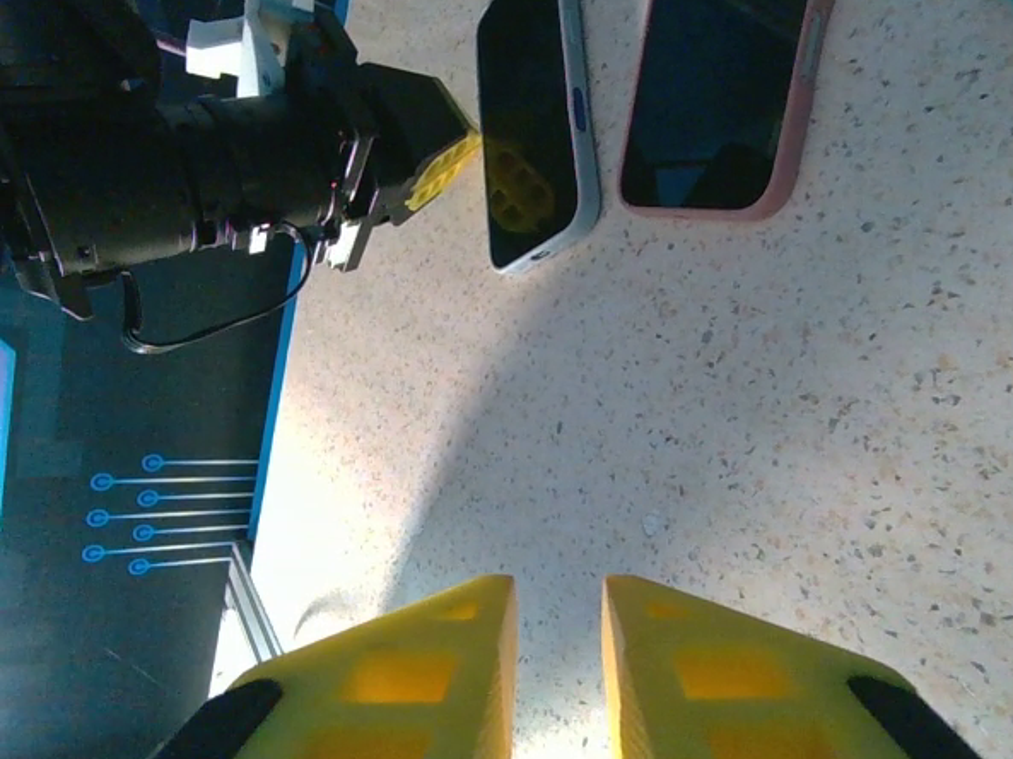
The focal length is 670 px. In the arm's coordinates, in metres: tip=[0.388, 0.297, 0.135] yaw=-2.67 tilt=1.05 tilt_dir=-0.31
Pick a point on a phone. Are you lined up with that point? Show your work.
Phone: pixel (738, 11)
Going straight down, the gripper lands at: (934, 555)
Error right in the image ≈ -0.035 m
Error up in the image ≈ 0.172 m
Image right, in the arm's axes = (cos(yaw), sin(yaw)) = (cos(-2.67), sin(-2.67)) = (-0.891, -0.454)
Image up, in the arm's axes = (-sin(yaw), cos(yaw)) = (0.454, -0.891)
Move = error right * image right + error up * image up = -0.035 * (-0.891, -0.454) + 0.172 * (0.454, -0.891) = (0.109, -0.137) m
Goal = tip + move = (0.388, 0.297) + (0.109, -0.137) = (0.497, 0.160) m
Distance to move = sqrt(0.109^2 + (-0.137)^2) = 0.175 m
Lined up (within 0.02 m)? 0.175 >= 0.02, so no
